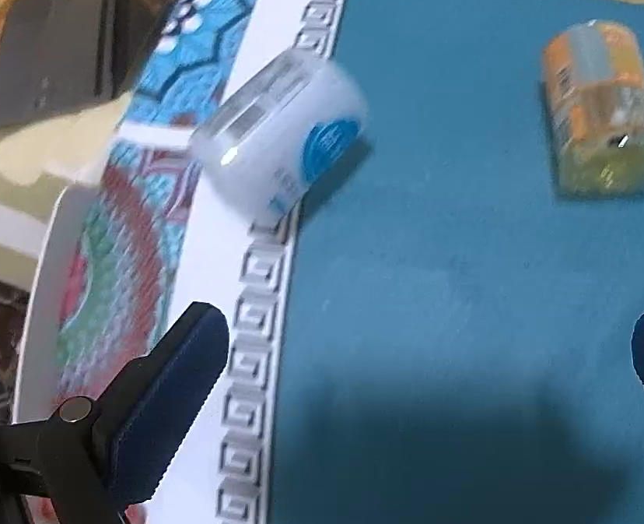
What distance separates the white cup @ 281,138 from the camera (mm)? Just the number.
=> 205
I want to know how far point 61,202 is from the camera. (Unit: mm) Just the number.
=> 233
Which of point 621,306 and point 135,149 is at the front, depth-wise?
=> point 621,306
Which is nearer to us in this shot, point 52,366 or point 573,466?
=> point 573,466
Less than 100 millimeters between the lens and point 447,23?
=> No
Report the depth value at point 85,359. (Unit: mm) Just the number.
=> 240
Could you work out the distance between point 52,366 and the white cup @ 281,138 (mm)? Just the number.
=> 181
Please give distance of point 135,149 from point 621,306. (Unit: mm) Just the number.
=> 293
